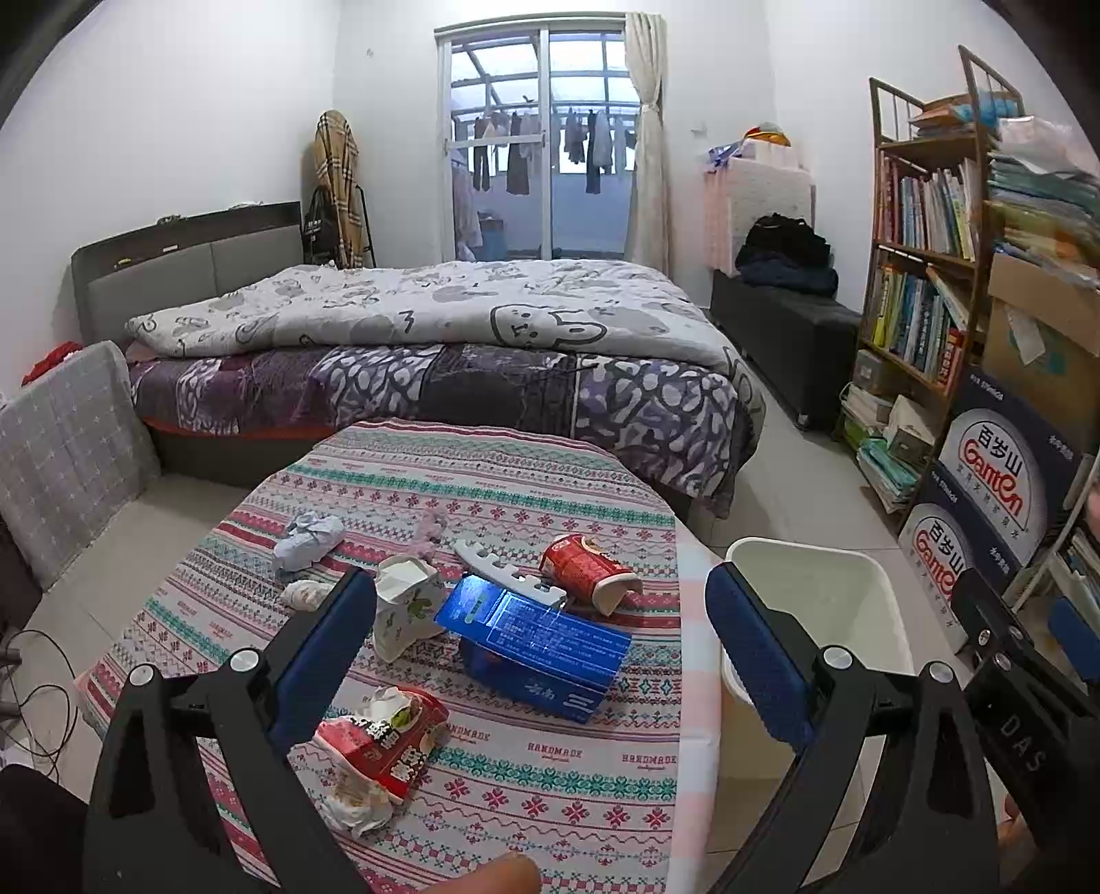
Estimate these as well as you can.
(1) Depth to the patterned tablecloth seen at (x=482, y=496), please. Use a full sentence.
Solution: Seen from the camera, the patterned tablecloth seen at (x=482, y=496) lies at a depth of 52.3 cm.
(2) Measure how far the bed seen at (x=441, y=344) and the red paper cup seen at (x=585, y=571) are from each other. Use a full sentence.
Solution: The straight-line distance between the bed seen at (x=441, y=344) and the red paper cup seen at (x=585, y=571) is 57.9 cm.
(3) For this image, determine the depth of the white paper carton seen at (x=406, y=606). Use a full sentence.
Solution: Along the camera's viewing axis, the white paper carton seen at (x=406, y=606) is 33.7 cm out.
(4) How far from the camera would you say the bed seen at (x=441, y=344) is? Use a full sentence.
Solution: Relative to the camera, the bed seen at (x=441, y=344) sits at a depth of 78.7 cm.
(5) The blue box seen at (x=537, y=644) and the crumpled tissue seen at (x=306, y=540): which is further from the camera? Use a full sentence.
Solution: Comparing the crumpled tissue seen at (x=306, y=540) and the blue box seen at (x=537, y=644), the more distant object is the crumpled tissue.
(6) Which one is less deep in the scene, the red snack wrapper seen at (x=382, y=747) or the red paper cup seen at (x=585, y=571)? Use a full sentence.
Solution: The red snack wrapper seen at (x=382, y=747) and the red paper cup seen at (x=585, y=571) differ in depth, and the closer of them is the red snack wrapper.
